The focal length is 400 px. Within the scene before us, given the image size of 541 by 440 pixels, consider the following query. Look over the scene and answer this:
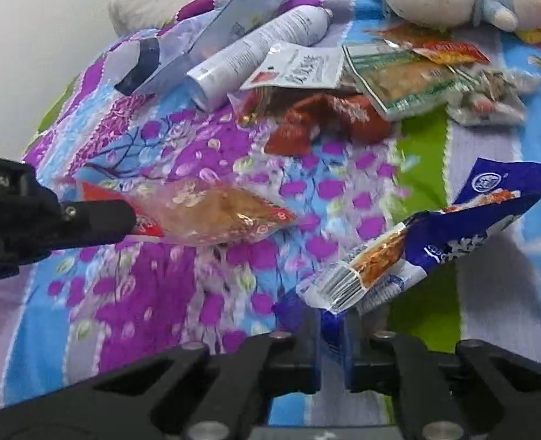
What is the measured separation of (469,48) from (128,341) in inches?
17.78

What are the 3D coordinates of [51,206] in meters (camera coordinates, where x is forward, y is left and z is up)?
(0.132, 0.081, 0.005)

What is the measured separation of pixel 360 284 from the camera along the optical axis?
0.140m

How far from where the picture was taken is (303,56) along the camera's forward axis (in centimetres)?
45.6

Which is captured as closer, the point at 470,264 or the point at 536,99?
the point at 470,264

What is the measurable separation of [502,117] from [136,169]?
369 mm

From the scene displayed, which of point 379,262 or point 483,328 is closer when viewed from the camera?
point 379,262

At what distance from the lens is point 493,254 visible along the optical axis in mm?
233

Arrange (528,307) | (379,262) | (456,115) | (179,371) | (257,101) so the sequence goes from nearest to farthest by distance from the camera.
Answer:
1. (179,371)
2. (379,262)
3. (528,307)
4. (456,115)
5. (257,101)

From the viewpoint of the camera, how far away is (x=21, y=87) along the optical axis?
1.001 m

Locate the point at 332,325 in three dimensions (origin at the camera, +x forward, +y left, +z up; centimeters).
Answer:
(13.2, -2.0, -3.6)

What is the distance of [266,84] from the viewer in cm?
40.1

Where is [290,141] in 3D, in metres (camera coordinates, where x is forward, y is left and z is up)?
(0.362, -0.018, 0.072)

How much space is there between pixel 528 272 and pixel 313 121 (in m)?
0.231

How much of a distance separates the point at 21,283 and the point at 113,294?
0.121 meters

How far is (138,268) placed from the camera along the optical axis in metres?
0.329

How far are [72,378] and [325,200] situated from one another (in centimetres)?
25.6

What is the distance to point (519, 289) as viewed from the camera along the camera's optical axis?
210 mm

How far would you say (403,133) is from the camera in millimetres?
339

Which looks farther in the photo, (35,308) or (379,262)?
(35,308)

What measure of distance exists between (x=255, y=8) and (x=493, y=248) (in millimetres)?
406

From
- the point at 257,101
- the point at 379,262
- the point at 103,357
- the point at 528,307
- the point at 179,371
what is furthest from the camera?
the point at 257,101

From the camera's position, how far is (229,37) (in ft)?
1.536
